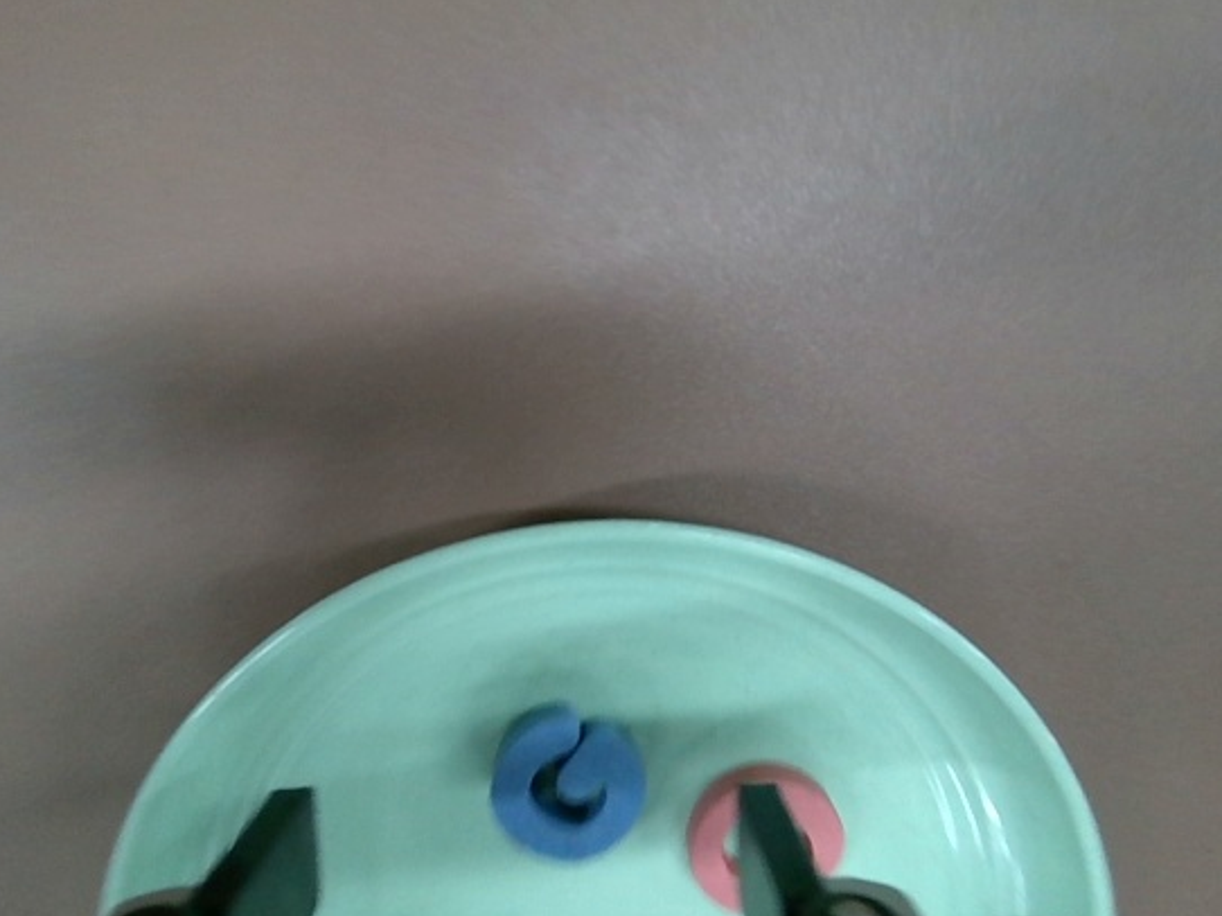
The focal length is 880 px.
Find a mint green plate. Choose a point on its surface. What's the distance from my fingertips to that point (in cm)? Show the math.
Where the fingertips would meet: at (524, 813), depth ≈ 16.4 cm
Mint green plate: at (736, 648), depth ≈ 17.9 cm
Ahead = object depth - fingertip depth = 17.9 - 16.4 = 1.5 cm
Right of the fingertips ≈ 4.2 cm
Down from the fingertips ≈ -2.8 cm
Total distance = √(ahead² + right² + down²) = √(1.5² + 4.2² + (-2.8)²) = 5.3 cm
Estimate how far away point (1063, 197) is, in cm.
16.7
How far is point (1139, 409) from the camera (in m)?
0.176
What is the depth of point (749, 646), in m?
0.179
